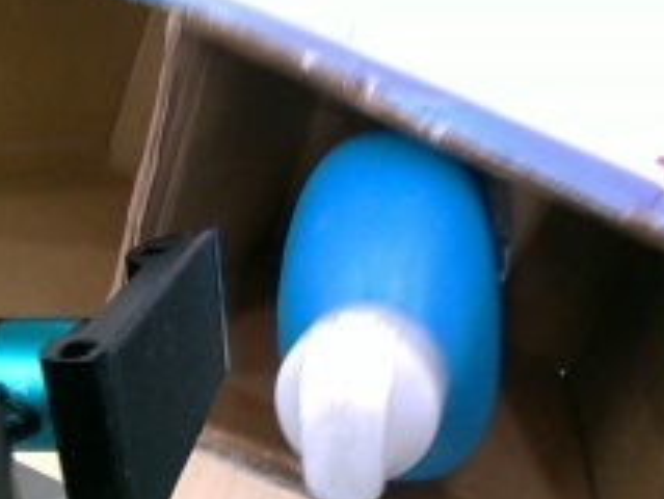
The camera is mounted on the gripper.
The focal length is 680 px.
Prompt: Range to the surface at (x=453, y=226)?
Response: 15.9 centimeters.

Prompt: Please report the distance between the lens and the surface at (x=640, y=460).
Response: 19.7 centimeters.

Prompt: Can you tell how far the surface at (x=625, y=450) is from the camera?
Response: 21.1 centimeters.

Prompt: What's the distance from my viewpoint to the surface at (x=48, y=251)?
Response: 24.9 centimeters.

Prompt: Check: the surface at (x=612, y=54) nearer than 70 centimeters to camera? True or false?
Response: True.

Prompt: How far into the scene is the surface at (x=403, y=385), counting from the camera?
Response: 13.1 centimeters.

